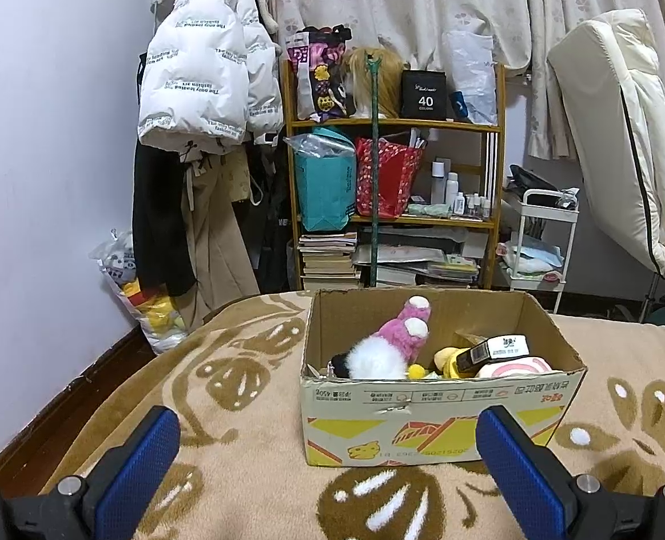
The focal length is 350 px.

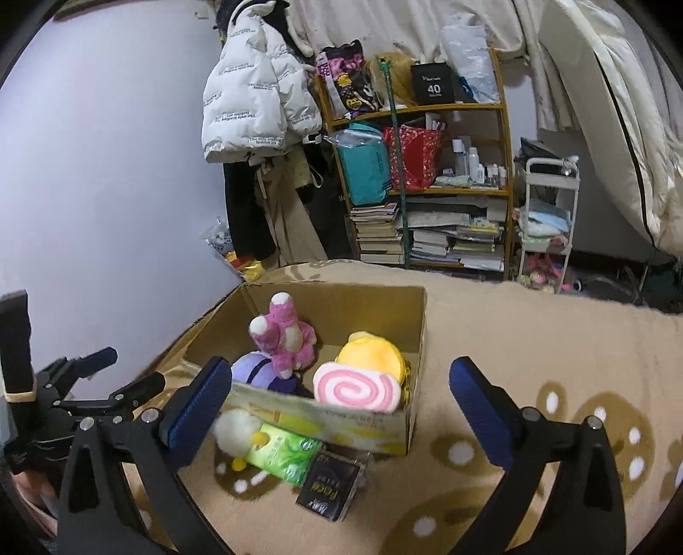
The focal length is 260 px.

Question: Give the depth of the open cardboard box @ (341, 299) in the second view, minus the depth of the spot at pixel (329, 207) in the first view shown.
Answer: -0.807 m

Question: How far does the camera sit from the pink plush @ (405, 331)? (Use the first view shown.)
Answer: about 0.291 m

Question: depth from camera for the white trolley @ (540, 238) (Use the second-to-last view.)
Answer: about 1.155 m

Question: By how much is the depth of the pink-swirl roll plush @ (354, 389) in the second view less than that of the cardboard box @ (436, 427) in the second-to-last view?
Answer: 0.043 m

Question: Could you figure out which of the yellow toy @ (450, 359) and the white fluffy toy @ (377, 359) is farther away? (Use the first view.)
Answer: the yellow toy

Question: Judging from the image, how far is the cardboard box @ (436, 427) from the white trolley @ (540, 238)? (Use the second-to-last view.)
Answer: about 1.163 m

